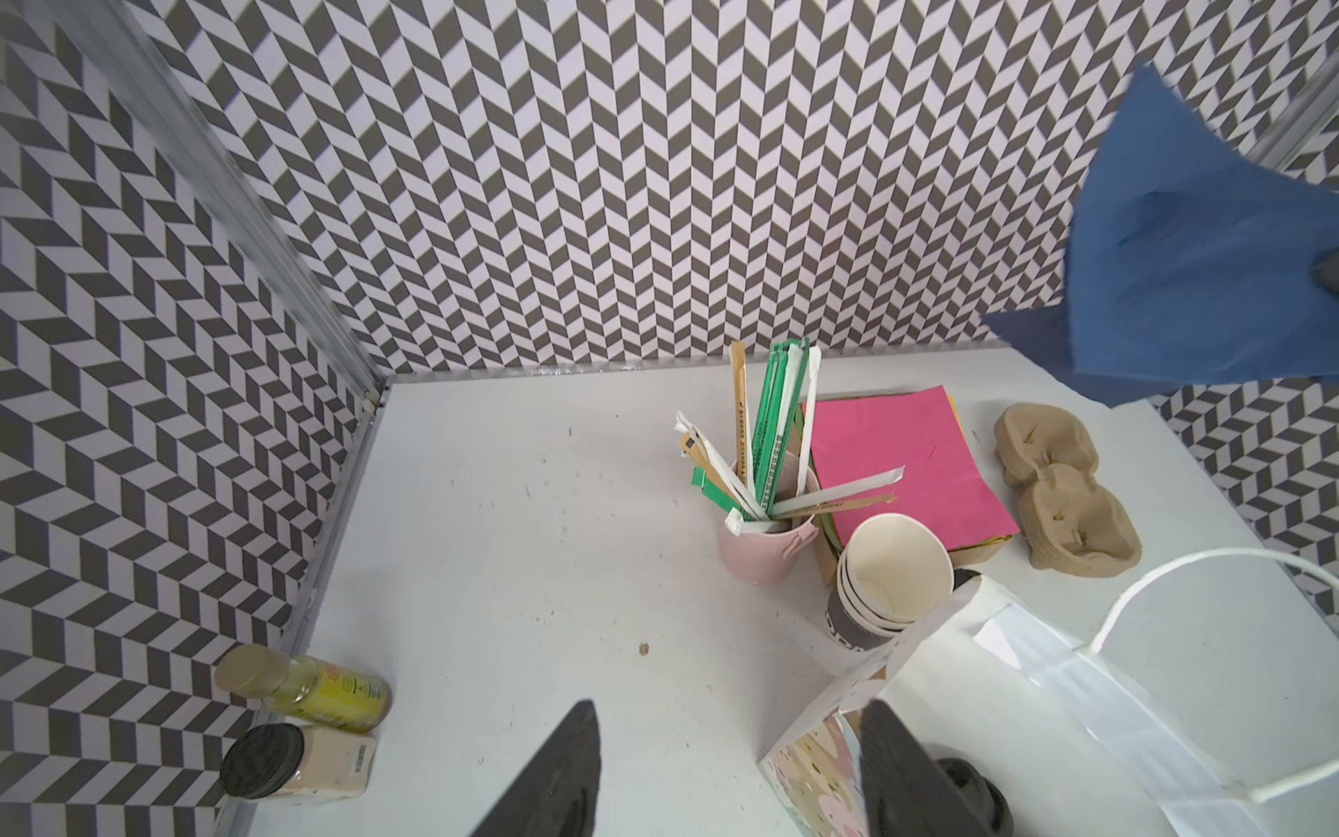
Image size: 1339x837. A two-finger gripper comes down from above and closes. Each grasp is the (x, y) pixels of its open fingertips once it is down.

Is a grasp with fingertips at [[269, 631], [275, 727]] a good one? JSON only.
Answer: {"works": true}

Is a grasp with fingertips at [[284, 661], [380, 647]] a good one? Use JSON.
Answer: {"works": false, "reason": "finger_hits_object"}

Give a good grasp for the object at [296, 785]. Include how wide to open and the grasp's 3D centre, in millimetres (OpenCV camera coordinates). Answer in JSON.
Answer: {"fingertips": [[262, 717], [274, 642]], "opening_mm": 48, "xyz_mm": [-312, 152, 332]}

